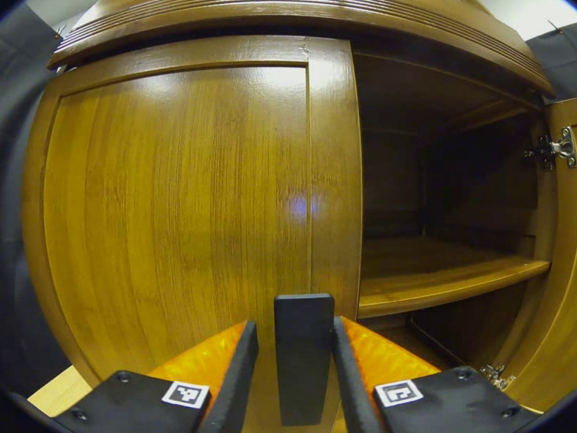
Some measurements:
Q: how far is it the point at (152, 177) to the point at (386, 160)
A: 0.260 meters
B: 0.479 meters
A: B
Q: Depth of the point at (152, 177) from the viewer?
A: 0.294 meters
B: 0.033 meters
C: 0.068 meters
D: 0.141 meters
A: D
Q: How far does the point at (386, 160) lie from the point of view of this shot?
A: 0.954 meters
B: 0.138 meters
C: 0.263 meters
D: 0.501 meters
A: D
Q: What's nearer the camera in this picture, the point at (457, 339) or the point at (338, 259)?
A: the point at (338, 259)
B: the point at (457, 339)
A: A
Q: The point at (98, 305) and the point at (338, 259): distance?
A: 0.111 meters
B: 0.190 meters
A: B
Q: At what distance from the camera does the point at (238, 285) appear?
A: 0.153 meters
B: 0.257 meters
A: A
